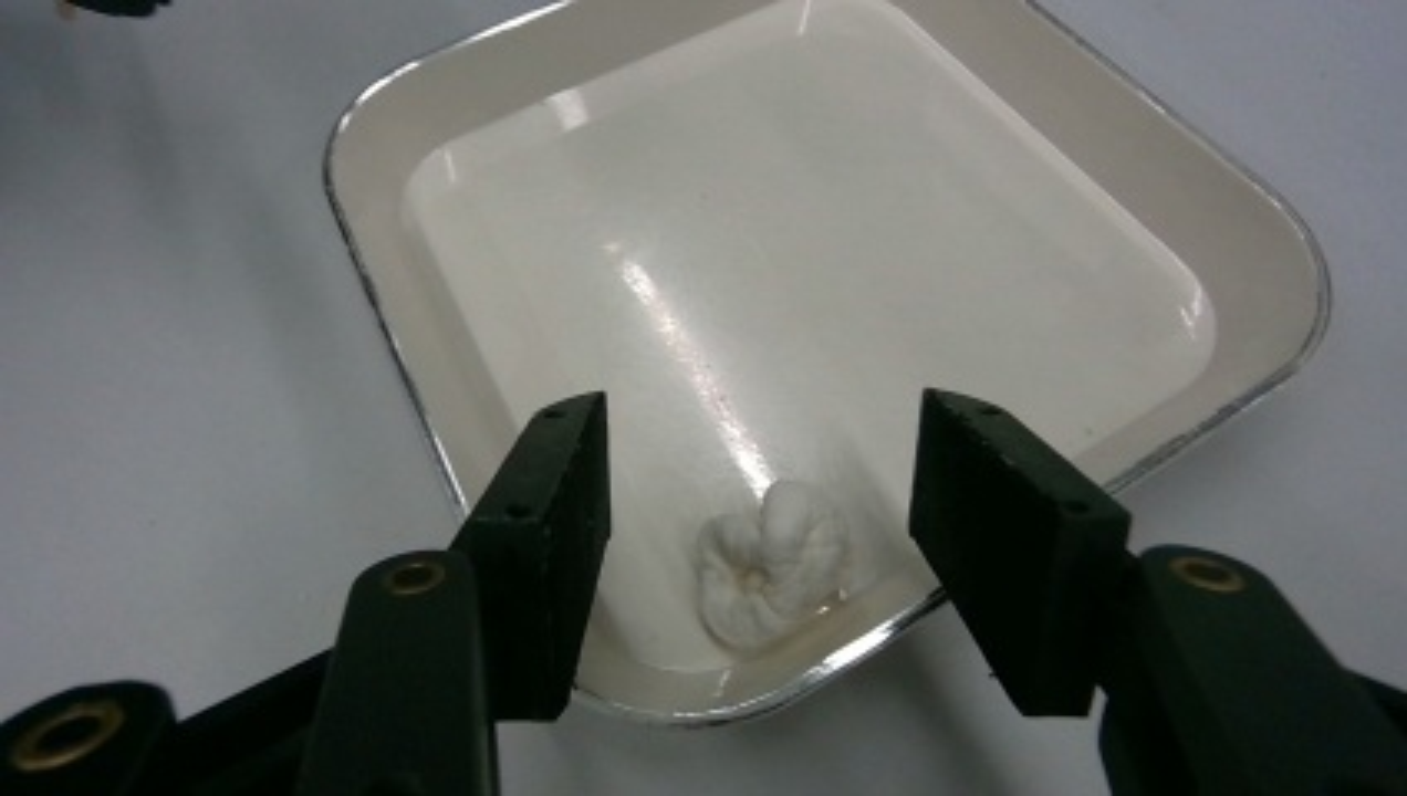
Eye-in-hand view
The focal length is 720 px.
Operator: Say the depth of the white knot at column 774, row 568.
Robot: 11.2 centimetres
Operator: Say the depth of the white rectangular tray at column 754, row 213.
Robot: 15.4 centimetres
Operator: Would a 1.6 centimetres slot accommodate the white knot at column 774, row 568 widthwise?
Robot: no
Operator: what is distance between the white rectangular tray at column 754, row 213 and the white knot at column 774, row 568
Robot: 7.8 centimetres
